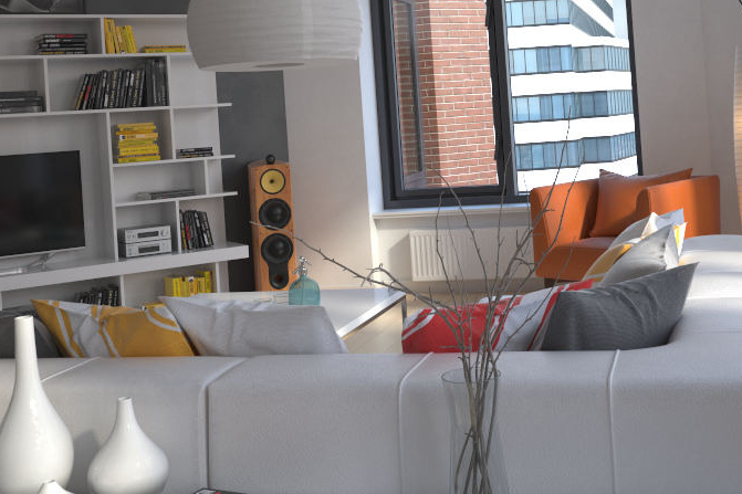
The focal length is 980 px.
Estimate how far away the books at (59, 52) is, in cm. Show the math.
Edge pixels: (36, 52), (86, 52)
Actual size ≈ 31.7 cm
Size in pixels = 86 - 36 = 50 px
Depth = focal length * actual size / size in pixels = 980 * 31.7 / 50 = 621.3 cm
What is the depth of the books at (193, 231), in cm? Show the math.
Edge pixels: (190, 209), (196, 248)
Actual size ≈ 26.1 cm
Size in pixels = sqrt((196 - 190)^2 + (248 - 209)^2) = 39 px
Depth = focal length * actual size / size in pixels = 980 * 26.1 / 39 = 655.8 cm
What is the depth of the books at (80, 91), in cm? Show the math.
Edge pixels: (84, 73), (76, 109)
Actual size ≈ 23.8 cm
Size in pixels = sqrt((84 - 76)^2 + (109 - 73)^2) = 37 px
Depth = focal length * actual size / size in pixels = 980 * 23.8 / 37 = 630.4 cm
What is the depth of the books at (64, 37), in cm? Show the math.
Edge pixels: (34, 37), (87, 37)
Actual size ≈ 33.5 cm
Size in pixels = 87 - 34 = 53 px
Depth = focal length * actual size / size in pixels = 980 * 33.5 / 53 = 619.4 cm
